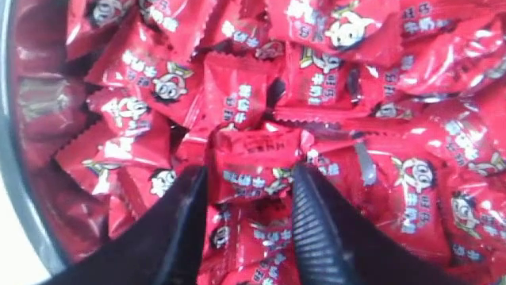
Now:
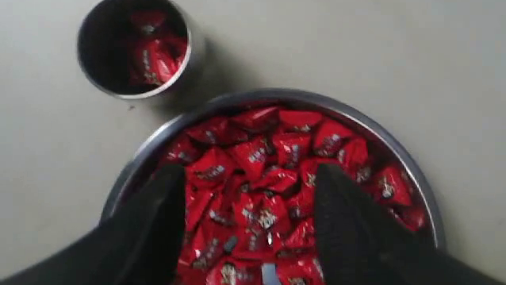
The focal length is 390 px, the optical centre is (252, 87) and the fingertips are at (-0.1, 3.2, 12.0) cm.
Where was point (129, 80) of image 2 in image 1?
out of view
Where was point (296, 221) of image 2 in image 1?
[419, 40]
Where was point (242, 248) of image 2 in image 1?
[297, 99]
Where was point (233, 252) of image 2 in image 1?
[279, 106]
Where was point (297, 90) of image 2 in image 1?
out of view
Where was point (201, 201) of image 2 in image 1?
[203, 3]
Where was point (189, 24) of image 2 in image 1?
out of view
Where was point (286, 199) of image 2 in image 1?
out of view
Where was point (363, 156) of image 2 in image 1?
out of view
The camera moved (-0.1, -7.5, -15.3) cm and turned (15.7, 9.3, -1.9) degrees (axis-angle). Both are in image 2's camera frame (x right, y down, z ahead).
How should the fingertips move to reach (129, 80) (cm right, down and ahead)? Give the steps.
In image 1: out of view, so can't triangulate
Estimated depth: about 27.4 cm
Right of the camera = (x - centre x) * depth / focal length = (129 - 252) * 27.4 / 390 = -8.6 cm
Down from the camera = (y - centre y) * depth / focal length = (80 - 87) * 27.4 / 390 = -0.5 cm
Offset = (right, down, depth) - fingertips = (-8.6, -0.5, 27.4) - (-0.1, 3.2, 12.0) = (-8.5, -3.7, 15.4) cm
Would the fingertips close on that exact spot? no
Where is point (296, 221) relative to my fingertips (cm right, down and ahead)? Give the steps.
In image 1: (419, 40)
Lens distortion: small
With the camera's turn undone = (419, 40) rotated by (-15.7, -9.3, 1.9) degrees = (349, 152)
Disparity in y = 152 - 221 = -69 px
Pixels from centre = 152 - 87 = 65 px
Depth = (focal length * move down - pixels from centre * move ahead) / disparity = (390 * (-7.5) - 65 * (-15.3)) / (-69) = (-2925 - (-994.5)) / (-69) = -1930.5 / (-69) = 28.0 cm
Right of the camera = (x - centre x) * depth / focal length = (296 - 252) * 28.0 / 390 = 3.2 cm
Down from the camera = (y - centre y) * depth / focal length = (221 - 87) * 28.0 / 390 = 9.6 cm
Offset = (right, down, depth) - fingertips = (3.2, 9.6, 28.0) - (-0.1, 3.2, 12.0) = (3.3, 6.4, 16.0) cm
Would the fingertips close on that exact spot? no
